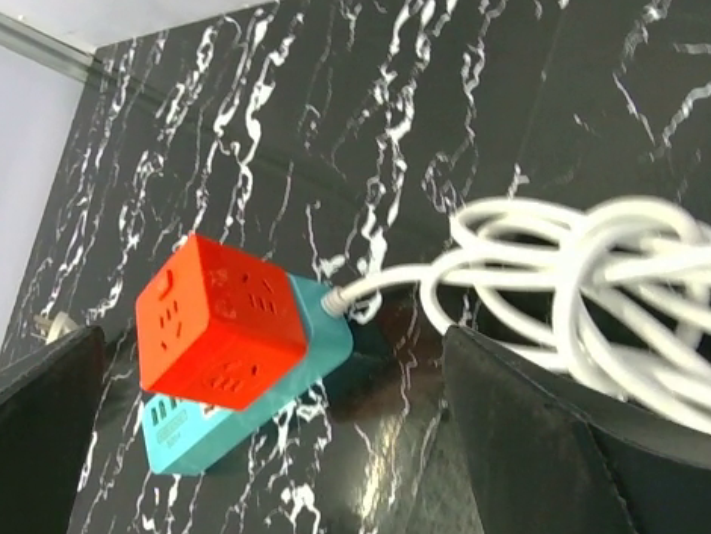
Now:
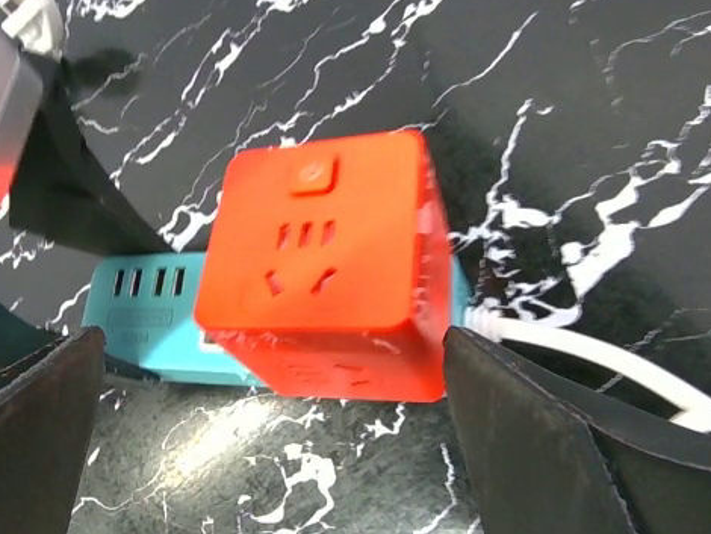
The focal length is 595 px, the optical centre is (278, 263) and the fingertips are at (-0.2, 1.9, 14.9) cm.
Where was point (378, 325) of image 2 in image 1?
[202, 330]
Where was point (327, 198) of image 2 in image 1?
[171, 291]
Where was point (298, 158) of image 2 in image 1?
[156, 282]
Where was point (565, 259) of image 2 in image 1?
[360, 271]
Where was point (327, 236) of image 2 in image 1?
[176, 308]
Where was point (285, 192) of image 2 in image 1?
[156, 301]
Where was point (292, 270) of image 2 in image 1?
[168, 334]
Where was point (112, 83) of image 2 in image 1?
[121, 346]
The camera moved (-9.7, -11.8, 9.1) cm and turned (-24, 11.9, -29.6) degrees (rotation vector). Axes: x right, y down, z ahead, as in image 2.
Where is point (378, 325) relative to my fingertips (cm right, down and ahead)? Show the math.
In image 1: (202, 330)
Lens distortion: small
With the camera's turn undone = (202, 330) rotated by (24, -11.9, 29.6) degrees = (109, -6)
Disparity in y = -6 − 325 = -331 px
Pixels from centre = -6 − 263 = -269 px
Depth = (focal length × move down − pixels from centre × move ahead) ÷ disparity = (595 × (-11.8) − (-269) × 9.1) ÷ (-331) = (-7021 − (-2447.9)) ÷ (-331) = -4573.1 ÷ (-331) = 13.8 cm
Right of the camera = (x − centre x) × depth ÷ focal length = (378 − 278) × 13.8 ÷ 595 = 2.3 cm
Down from the camera = (y − centre y) × depth ÷ focal length = (325 − 263) × 13.8 ÷ 595 = 1.4 cm
From the fingertips = (right, down, depth) − fingertips = (2.3, 1.4, 13.8) − (-0.2, 1.9, 14.9) = (2.5, -0.5, -1.1) cm
Between the fingers? maybe
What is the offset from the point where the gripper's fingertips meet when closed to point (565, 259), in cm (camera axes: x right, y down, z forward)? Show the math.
In image 1: (360, 271)
Lens distortion: small
With the camera's turn undone = (360, 271) rotated by (24, -11.9, 29.6) degrees = (293, 31)
Disparity in x = 293 − 565 = -272 px
Pixels from centre = 293 − 278 = 15 px
Depth = (focal length × move right − pixels from centre × move ahead) ÷ disparity = (595 × (-9.7) − 15 × 9.1) ÷ (-272) = (-5771.5 − 136.5) ÷ (-272) = -5908 ÷ (-272) = 21.7 cm
Right of the camera = (x − centre x) × depth ÷ focal length = (565 − 278) × 21.7 ÷ 595 = 10.5 cm
Down from the camera = (y − centre y) × depth ÷ focal length = (259 − 263) × 21.7 ÷ 595 = -0.1 cm
From the fingertips = (right, down, depth) − fingertips = (10.5, -0.1, 21.7) − (-0.2, 1.9, 14.9) = (10.7, -2.0, 6.8) cm
Between the fingers? no
